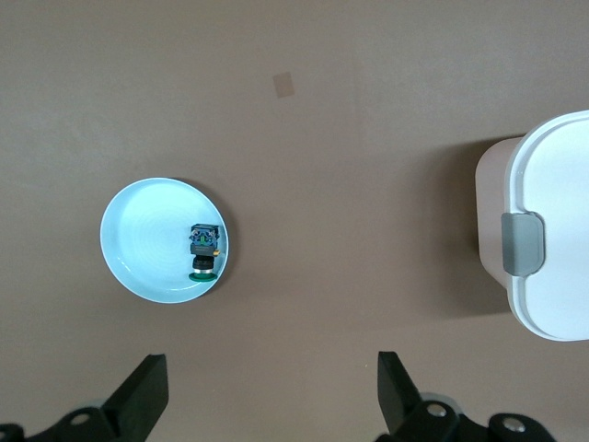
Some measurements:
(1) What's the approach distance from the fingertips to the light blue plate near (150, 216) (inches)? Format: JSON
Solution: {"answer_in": 14.2}
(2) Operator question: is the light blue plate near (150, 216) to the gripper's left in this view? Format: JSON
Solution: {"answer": true}
